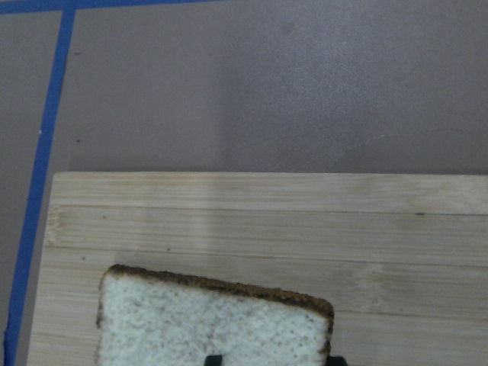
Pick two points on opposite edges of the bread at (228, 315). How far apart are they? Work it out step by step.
Physical span ~ 11.2 cm
Endpoints: (98, 315), (332, 315)
Span in pixels = 332 - 98 = 234 px
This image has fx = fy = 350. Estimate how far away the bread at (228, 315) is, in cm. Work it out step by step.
Depth = focal length * physical span / span in pixels = 350 * 11.2 / 234 = 16.8 cm
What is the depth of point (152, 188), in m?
0.190
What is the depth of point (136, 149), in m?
0.215
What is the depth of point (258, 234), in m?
0.175
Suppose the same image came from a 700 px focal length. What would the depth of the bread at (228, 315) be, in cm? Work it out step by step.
Depth = focal length * physical span / span in pixels = 700 * 11.2 / 234 = 33.5 cm
